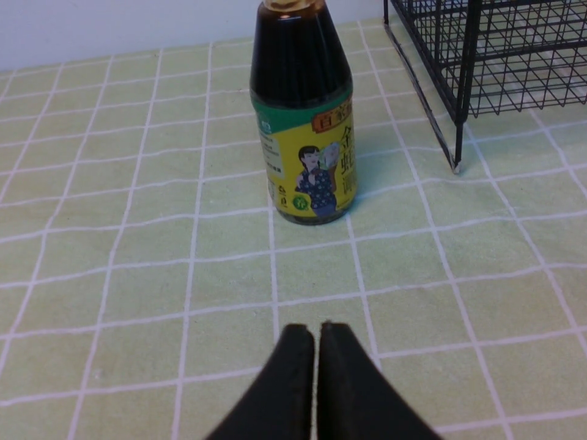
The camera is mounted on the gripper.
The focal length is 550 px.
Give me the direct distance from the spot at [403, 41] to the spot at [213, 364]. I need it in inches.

approx 13.9 inches

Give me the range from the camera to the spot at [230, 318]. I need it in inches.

About 11.4 inches.

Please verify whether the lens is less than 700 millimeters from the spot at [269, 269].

Yes

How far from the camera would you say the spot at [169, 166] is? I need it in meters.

0.398 meters, roughly.

